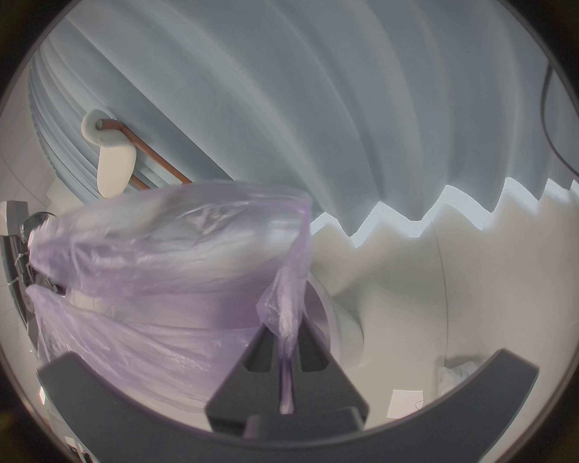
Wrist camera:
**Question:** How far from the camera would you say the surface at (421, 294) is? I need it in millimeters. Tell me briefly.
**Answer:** Depth: 250 millimeters.

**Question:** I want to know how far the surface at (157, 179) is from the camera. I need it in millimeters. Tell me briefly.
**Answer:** 517 millimeters or so.

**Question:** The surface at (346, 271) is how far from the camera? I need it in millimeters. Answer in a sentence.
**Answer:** It's about 389 millimeters away.

